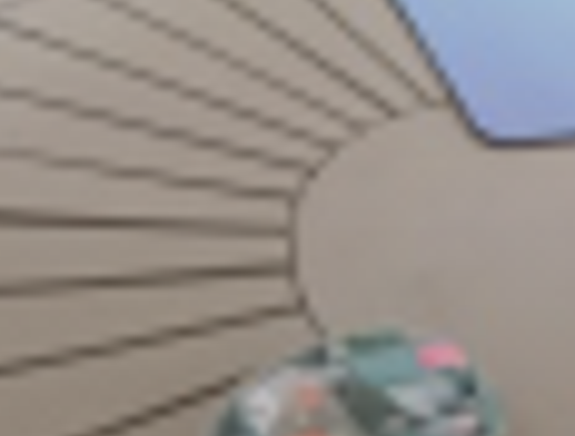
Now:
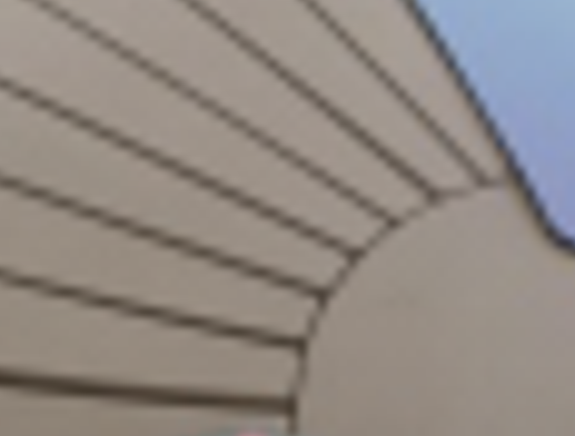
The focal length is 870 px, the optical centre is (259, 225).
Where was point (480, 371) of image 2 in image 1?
[415, 214]
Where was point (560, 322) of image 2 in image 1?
[475, 186]
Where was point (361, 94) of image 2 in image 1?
[341, 50]
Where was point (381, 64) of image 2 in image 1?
[358, 31]
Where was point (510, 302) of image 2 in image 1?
[440, 174]
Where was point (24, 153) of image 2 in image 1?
[97, 95]
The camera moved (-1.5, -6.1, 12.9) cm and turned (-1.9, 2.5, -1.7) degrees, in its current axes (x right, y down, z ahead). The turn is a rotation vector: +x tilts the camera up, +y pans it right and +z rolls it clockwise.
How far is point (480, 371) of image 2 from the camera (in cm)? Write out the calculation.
Same point in image 1: (415, 214)
Lens distortion: too large to triangulate
Depth ≈ 26.0 cm
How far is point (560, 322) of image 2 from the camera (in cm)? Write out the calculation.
Same point in image 1: (475, 186)
Lens distortion: too large to triangulate
Depth ≈ 27.6 cm
